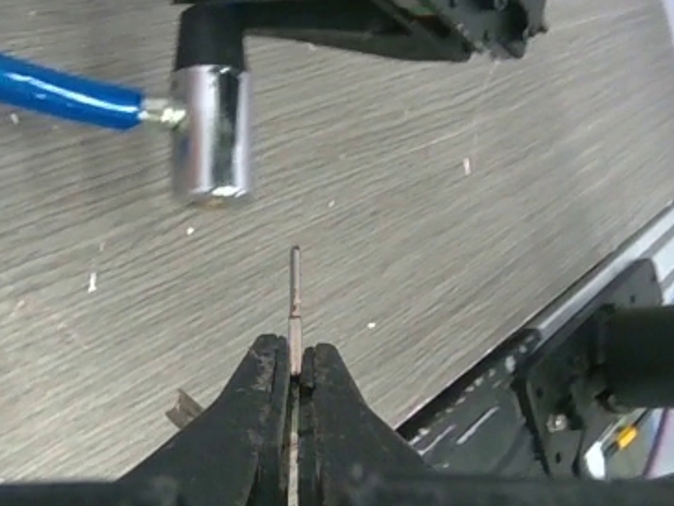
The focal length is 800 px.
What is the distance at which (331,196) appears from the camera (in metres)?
0.351

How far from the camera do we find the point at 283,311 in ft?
1.057

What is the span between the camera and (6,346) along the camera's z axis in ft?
0.777

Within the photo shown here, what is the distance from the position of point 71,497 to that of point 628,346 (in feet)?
1.582

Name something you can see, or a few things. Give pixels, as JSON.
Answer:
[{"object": "key", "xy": [296, 300]}]

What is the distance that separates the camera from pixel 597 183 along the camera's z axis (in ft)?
1.790

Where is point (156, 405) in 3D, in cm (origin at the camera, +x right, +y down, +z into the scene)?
(-6.3, 5.3, 27.3)

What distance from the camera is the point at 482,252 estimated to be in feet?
1.421

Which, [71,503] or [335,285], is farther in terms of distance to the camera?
[335,285]

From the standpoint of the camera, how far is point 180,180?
236mm

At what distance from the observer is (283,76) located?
33.8cm

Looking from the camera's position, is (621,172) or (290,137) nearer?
(290,137)

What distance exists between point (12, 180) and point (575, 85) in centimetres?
40.1

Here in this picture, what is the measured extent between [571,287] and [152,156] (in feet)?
1.022

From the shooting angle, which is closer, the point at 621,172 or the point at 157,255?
the point at 157,255

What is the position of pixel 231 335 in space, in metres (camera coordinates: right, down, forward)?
(-0.040, 0.031, 0.301)

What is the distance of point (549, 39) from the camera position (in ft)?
1.698

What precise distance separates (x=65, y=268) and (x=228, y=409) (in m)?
0.168
